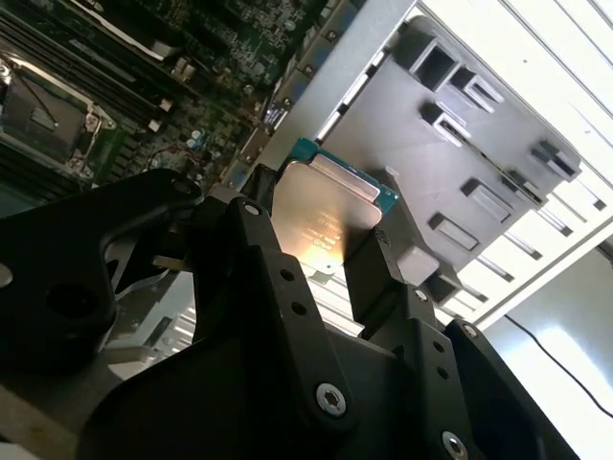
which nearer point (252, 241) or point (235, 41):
point (252, 241)
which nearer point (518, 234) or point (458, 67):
point (458, 67)
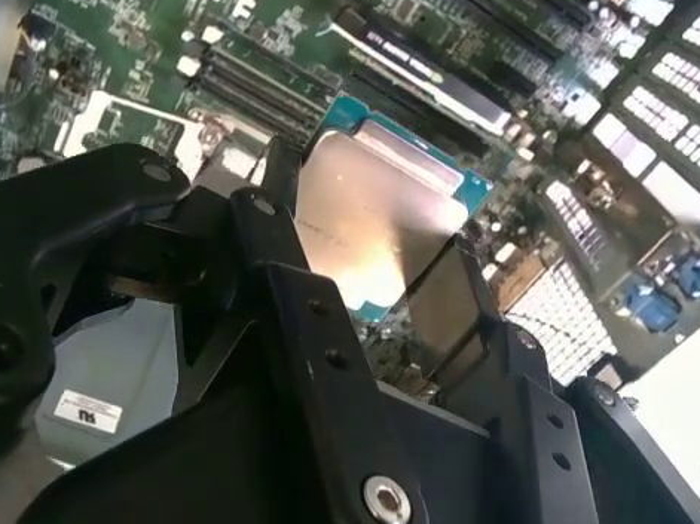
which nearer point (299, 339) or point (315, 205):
point (299, 339)
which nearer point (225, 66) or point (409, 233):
point (409, 233)
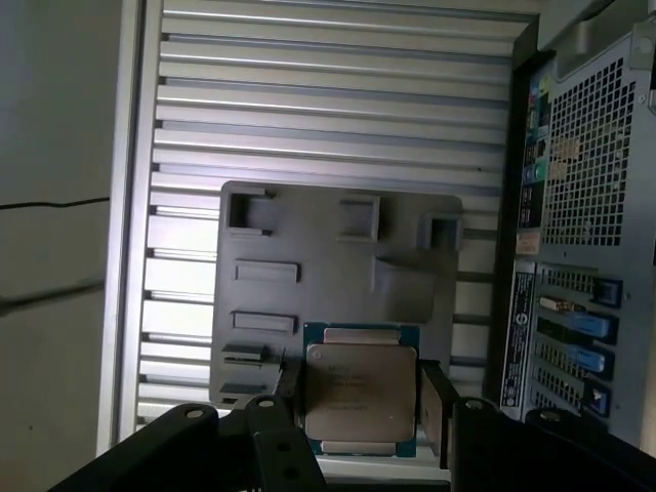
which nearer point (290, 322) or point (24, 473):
point (290, 322)
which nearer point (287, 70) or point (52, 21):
point (287, 70)
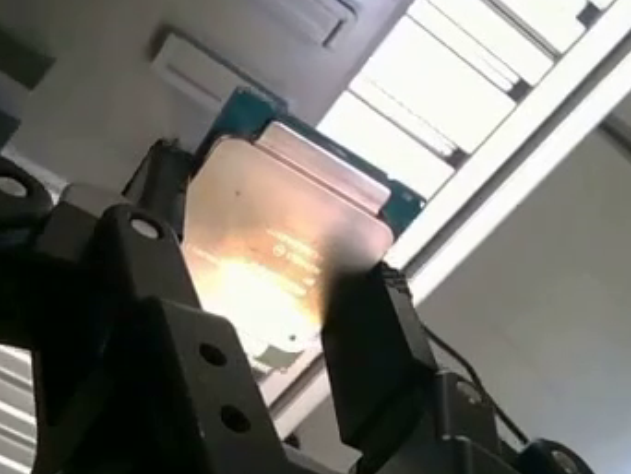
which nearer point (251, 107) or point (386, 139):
point (251, 107)
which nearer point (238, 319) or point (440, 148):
point (238, 319)
